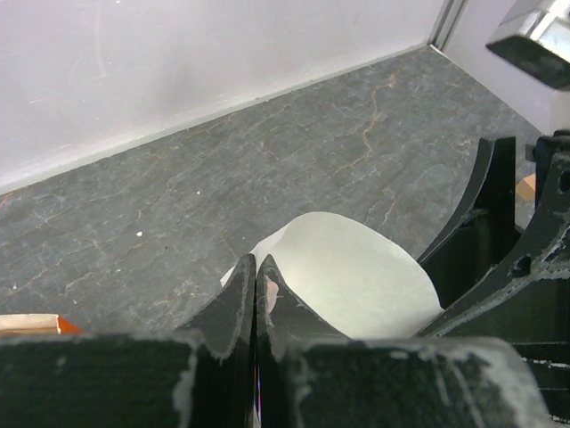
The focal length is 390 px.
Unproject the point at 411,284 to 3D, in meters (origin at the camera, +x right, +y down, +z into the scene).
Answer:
(0.053, 0.030, 0.167)

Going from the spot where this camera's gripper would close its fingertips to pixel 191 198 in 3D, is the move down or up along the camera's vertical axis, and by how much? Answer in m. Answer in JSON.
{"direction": "up", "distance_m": 0.041}

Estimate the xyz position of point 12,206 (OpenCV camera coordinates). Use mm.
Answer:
(-374, -10, 503)

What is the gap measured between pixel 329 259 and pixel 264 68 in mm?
537

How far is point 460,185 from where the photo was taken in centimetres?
57.5

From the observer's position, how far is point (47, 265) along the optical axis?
0.461 meters

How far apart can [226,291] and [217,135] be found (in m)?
0.519

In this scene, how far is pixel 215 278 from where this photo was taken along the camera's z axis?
18.47 inches

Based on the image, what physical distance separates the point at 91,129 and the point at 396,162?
17.94 inches

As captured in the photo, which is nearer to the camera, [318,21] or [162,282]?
[162,282]

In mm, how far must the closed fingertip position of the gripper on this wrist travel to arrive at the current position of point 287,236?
17

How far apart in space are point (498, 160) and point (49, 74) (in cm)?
50.2

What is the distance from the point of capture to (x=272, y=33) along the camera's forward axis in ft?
1.932

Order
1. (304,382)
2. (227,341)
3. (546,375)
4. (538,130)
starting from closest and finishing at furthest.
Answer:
(304,382) → (227,341) → (546,375) → (538,130)

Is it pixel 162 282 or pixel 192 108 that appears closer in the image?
pixel 162 282

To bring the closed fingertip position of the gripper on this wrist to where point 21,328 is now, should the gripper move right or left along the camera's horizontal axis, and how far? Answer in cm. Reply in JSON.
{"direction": "left", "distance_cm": 20.4}

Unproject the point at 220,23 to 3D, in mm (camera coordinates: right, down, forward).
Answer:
(-91, -265, 531)

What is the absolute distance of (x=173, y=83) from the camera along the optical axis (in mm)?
562

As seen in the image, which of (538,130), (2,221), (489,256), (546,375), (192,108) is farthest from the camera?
(538,130)

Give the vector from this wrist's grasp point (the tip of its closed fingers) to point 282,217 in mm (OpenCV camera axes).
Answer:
(7, -15, 376)

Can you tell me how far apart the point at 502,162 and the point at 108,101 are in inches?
19.93

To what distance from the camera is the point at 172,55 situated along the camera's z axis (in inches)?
20.87

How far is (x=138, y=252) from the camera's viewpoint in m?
0.479

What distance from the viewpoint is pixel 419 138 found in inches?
24.46

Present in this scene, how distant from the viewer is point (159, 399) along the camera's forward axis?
0.098 feet

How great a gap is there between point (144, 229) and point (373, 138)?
14.61 inches

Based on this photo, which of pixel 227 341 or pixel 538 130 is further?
pixel 538 130
